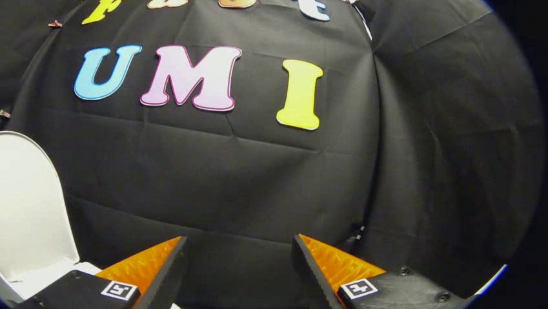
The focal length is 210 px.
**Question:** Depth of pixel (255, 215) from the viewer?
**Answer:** 65.3 cm.

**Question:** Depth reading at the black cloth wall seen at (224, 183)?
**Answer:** 65.3 cm.

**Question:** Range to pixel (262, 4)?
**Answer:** 86.2 cm.

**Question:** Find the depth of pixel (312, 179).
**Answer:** 70.9 cm.

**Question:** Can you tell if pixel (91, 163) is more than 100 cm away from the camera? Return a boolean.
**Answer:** False

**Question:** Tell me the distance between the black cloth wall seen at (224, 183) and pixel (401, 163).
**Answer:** 64.8 cm.

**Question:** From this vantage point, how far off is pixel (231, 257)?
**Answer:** 61.3 cm.

